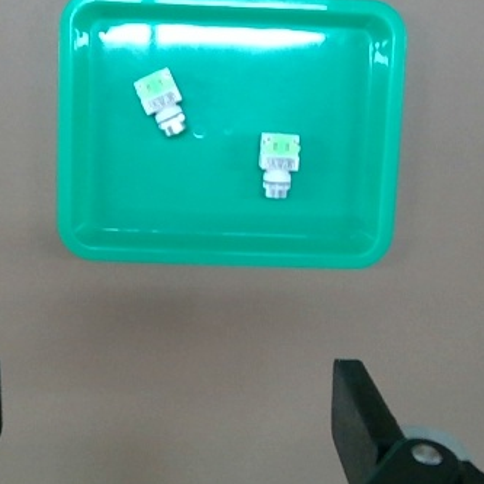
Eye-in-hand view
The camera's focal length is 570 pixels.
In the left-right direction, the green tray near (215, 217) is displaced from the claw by 2 centimetres to the right.
